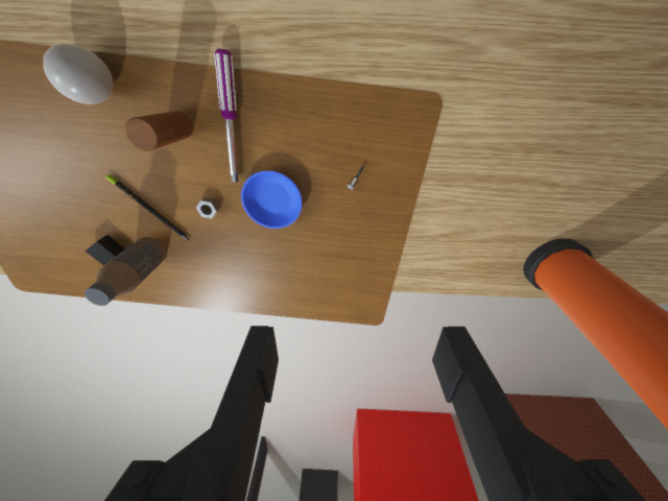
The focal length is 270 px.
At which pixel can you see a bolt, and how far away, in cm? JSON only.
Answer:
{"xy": [351, 185], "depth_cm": 38.0}

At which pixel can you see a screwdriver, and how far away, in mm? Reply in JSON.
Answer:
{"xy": [228, 102], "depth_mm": 322}

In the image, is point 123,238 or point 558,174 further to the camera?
point 123,238

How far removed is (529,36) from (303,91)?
0.254 meters

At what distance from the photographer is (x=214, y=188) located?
396 millimetres

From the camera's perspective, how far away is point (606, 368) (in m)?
1.698

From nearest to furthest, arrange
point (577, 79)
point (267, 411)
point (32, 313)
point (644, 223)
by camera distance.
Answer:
1. point (577, 79)
2. point (644, 223)
3. point (32, 313)
4. point (267, 411)

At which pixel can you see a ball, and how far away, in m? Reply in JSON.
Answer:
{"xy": [77, 73], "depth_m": 0.283}

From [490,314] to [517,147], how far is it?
1.383 meters

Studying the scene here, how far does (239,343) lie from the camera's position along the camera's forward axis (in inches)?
66.40

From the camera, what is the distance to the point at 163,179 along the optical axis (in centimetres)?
39.1

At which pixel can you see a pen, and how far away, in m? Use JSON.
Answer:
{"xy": [146, 206], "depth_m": 0.407}

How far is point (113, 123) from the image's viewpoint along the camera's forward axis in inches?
13.96

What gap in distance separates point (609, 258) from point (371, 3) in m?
0.506

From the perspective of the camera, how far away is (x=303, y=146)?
14.25 inches

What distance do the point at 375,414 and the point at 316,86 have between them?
218.0 centimetres

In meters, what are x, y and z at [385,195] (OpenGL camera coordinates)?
(0.074, 0.079, -0.393)

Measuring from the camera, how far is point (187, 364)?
1.812 metres

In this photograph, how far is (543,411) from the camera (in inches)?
69.41

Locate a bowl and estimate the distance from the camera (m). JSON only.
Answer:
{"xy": [271, 199], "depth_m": 0.398}

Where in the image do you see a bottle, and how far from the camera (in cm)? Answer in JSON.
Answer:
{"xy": [126, 270], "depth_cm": 37.9}

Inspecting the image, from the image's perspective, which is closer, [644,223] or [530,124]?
[530,124]

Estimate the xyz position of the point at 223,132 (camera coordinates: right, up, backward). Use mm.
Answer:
(-143, 154, -356)
